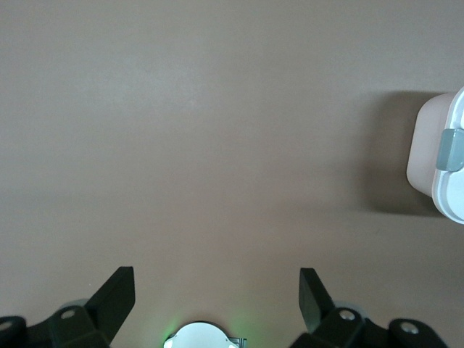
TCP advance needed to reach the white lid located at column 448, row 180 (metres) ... 0.278
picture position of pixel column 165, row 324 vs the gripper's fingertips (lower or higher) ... lower
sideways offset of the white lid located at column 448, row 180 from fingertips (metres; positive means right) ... +0.347
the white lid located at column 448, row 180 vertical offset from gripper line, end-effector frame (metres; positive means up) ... +0.032
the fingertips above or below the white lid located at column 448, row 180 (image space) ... below
